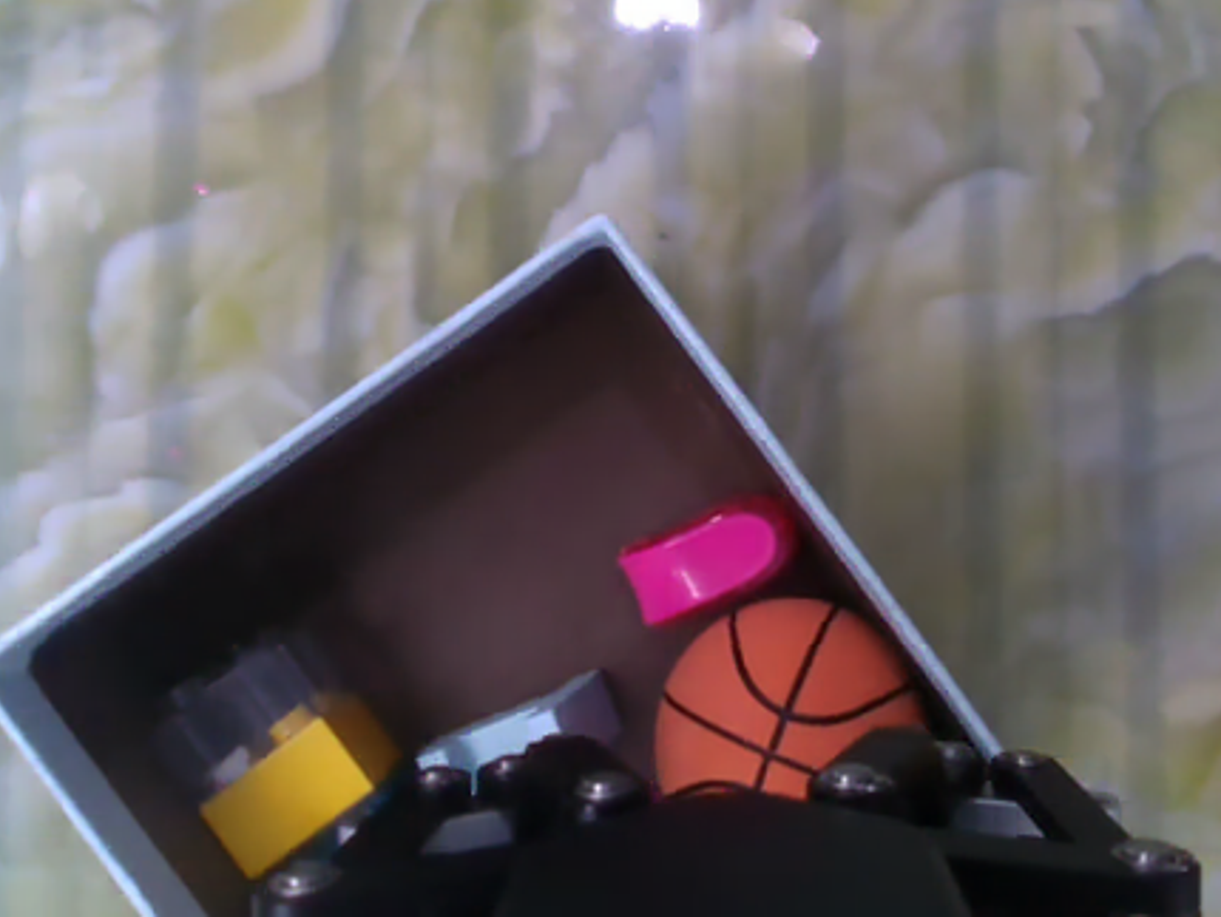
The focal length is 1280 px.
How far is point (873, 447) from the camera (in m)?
0.318
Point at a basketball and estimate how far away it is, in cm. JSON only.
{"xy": [790, 679], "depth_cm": 25.8}
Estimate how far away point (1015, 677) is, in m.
0.317
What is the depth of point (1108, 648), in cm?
31.9
